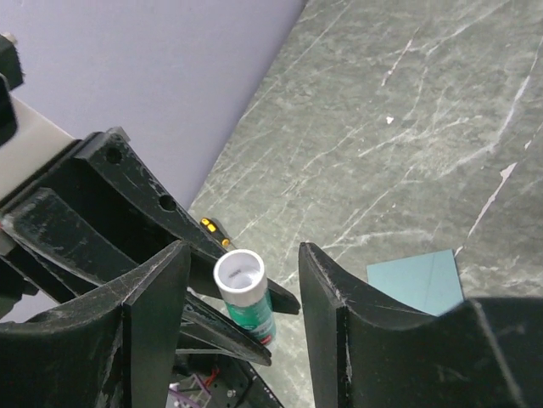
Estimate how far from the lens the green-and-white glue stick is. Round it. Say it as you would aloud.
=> six inches
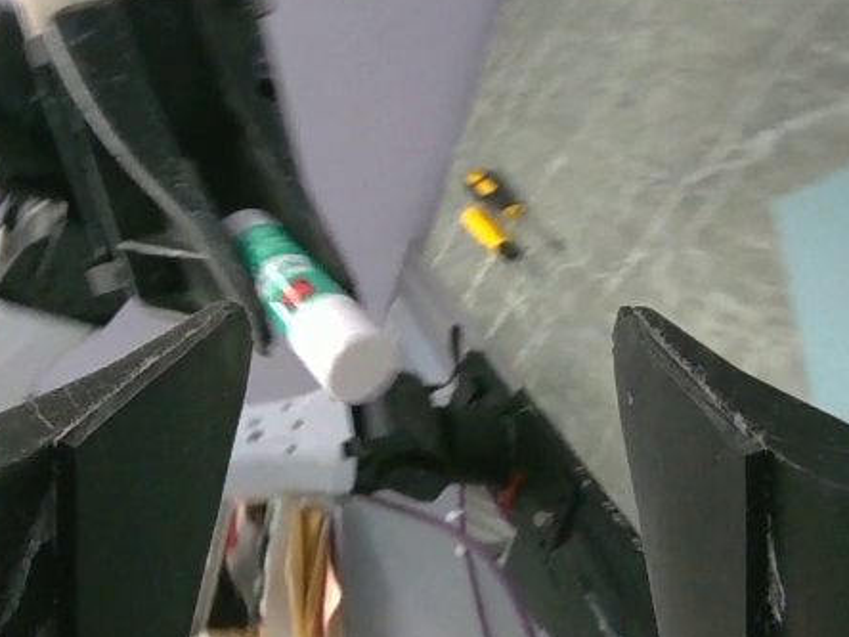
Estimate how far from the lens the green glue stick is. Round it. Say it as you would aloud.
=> eight inches
